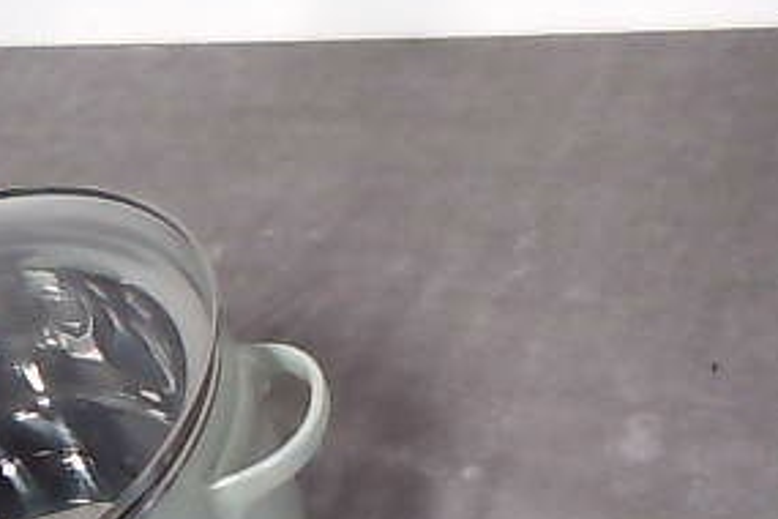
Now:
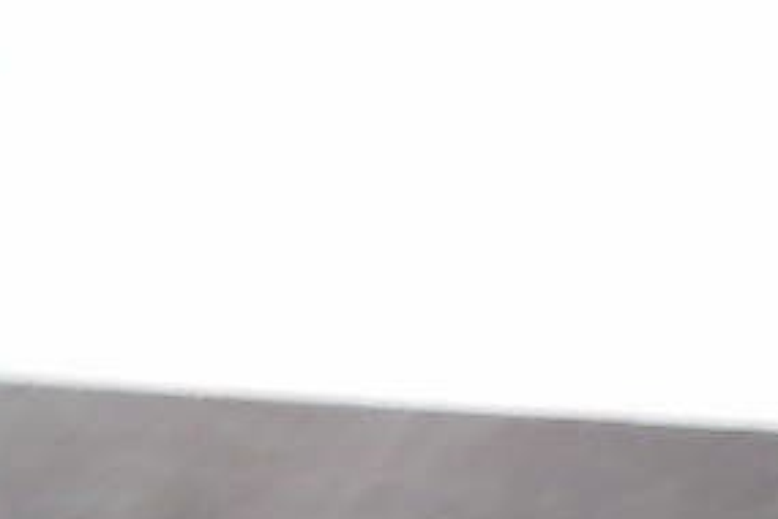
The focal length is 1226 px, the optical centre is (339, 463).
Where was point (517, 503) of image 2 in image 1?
[754, 149]
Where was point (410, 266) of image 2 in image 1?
out of view
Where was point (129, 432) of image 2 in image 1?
[304, 98]
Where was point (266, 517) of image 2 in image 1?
[469, 191]
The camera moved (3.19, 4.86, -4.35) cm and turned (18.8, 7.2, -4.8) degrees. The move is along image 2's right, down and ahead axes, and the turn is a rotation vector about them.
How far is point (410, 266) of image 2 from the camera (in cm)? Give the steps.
Same point in image 1: out of view, so can't triangulate
Depth ≈ 82.3 cm
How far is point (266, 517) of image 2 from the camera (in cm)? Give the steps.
Same point in image 1: (469, 191)
Lens distortion: small
Corrected for the turn = (469, 191) rotated by (-18.8, -7.2, 4.8) degrees = (317, 604)
Disparity in y = 604 − 517 = 87 px
Pixels from centre = 604 − 463 = 141 px
Depth = (focal length × move down − pixels from centre × move ahead) / disparity = (1226 × 4.86 − 141 × (-4.35)) / 87 = (5958.36 − (-613.35)) / 87 = 6571.71 / 87 = 75.5 cm
